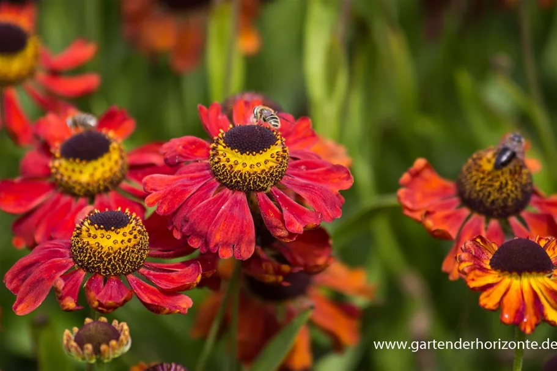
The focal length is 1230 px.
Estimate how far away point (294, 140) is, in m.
0.34
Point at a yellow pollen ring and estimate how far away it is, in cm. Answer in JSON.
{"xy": [249, 165], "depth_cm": 31.7}
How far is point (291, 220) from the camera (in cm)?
30.4
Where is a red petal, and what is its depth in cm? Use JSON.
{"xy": [233, 229], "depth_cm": 30.3}
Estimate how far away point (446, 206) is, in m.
0.37
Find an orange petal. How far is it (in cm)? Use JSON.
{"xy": [423, 187], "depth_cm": 37.0}
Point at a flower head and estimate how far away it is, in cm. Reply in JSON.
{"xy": [246, 182], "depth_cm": 31.6}
